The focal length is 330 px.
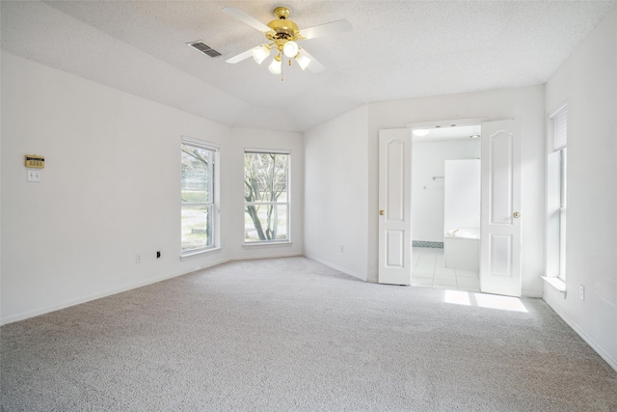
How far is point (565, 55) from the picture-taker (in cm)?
306

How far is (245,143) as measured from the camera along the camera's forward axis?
5.86 metres

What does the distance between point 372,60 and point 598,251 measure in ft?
8.51

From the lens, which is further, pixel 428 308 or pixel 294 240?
pixel 294 240

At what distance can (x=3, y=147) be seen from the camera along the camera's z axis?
2.85 metres

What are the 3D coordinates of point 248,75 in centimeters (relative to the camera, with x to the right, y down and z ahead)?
(-74, -160, 405)

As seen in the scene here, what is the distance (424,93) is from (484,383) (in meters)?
3.27

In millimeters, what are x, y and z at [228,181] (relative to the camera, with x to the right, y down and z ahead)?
(-1373, -416, 5699)

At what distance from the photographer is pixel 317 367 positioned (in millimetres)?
2209

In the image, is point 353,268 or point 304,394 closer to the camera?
point 304,394

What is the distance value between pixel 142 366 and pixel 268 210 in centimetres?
412

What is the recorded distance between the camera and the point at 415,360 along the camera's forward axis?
2303mm

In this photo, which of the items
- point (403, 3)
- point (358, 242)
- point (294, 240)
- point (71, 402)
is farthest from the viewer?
point (294, 240)

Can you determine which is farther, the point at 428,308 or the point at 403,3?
the point at 428,308

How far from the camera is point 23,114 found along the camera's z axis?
9.79ft

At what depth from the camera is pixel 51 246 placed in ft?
10.5

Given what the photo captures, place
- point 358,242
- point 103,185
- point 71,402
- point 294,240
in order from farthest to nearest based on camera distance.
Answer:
point 294,240
point 358,242
point 103,185
point 71,402

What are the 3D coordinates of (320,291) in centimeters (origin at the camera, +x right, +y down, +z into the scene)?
(14, 103, 397)

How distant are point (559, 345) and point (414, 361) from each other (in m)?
1.24

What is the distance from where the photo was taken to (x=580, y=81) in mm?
2826

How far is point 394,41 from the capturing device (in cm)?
303

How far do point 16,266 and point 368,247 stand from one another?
3.79 m

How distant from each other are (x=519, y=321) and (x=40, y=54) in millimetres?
5023
